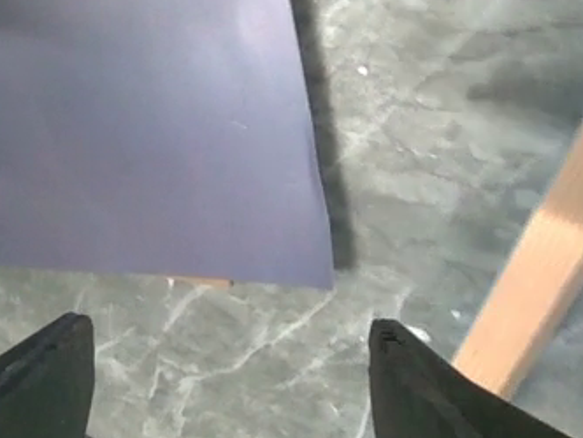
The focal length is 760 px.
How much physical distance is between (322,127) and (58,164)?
103 mm

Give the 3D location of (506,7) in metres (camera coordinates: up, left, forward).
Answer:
(0.050, -0.051, 0.184)

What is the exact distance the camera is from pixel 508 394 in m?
0.21

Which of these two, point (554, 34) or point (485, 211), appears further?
point (485, 211)

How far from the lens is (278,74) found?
216 millimetres

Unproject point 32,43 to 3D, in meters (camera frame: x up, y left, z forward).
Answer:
(0.058, 0.085, 0.248)

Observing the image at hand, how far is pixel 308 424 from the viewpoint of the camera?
0.886 ft

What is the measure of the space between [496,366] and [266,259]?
81mm

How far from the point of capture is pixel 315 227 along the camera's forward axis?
0.23 m

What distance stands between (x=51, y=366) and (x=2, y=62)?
174mm

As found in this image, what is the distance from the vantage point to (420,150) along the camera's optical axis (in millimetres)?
208

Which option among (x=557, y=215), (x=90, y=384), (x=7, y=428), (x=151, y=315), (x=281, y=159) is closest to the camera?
(x=7, y=428)

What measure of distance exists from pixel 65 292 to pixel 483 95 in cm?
18.3

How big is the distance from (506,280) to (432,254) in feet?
0.11

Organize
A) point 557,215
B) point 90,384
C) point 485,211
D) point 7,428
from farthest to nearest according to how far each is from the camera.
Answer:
point 485,211
point 557,215
point 90,384
point 7,428

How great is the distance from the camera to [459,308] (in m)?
0.22

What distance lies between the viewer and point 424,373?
109mm

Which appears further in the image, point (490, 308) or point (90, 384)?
point (490, 308)

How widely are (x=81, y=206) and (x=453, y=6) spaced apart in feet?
0.49

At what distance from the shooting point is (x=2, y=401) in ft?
0.31

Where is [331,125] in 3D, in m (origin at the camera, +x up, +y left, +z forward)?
(0.026, -0.011, 0.217)

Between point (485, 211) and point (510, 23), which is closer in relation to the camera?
point (510, 23)

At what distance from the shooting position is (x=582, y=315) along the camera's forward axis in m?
0.21
